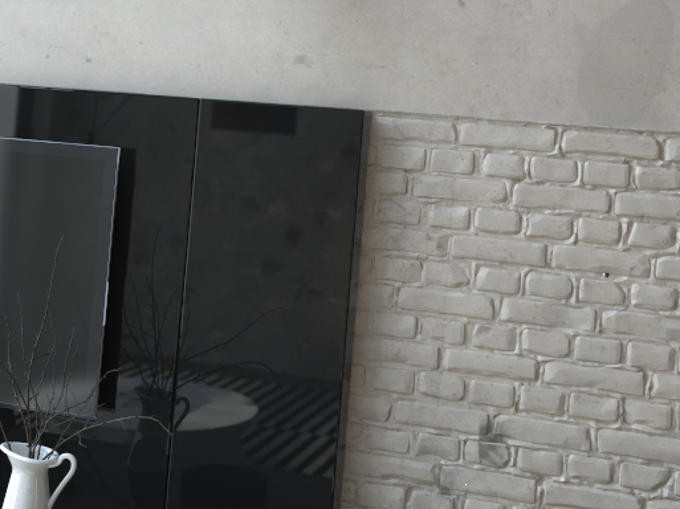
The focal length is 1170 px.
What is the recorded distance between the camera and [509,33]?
10.3ft

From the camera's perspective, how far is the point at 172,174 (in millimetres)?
3328

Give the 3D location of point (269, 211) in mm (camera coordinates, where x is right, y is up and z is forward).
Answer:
(-195, 120, 3263)

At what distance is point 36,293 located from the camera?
339 centimetres

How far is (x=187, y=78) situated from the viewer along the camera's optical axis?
3394 mm

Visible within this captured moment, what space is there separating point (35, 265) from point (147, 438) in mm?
585

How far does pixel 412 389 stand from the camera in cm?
330

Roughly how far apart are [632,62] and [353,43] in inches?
30.1

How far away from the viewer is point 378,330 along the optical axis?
330cm

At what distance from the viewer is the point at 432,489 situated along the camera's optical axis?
10.9 ft

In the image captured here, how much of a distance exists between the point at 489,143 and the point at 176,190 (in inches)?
35.0

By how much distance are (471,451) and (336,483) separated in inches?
14.8

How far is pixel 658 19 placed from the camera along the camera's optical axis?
10.0 feet

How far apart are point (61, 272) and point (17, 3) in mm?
853

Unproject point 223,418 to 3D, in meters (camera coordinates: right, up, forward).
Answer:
(-0.32, -0.45, 3.34)

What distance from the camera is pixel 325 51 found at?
10.8ft

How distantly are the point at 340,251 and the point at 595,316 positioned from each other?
699mm

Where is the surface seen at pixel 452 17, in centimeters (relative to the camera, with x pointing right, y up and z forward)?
(31, 65, 319)
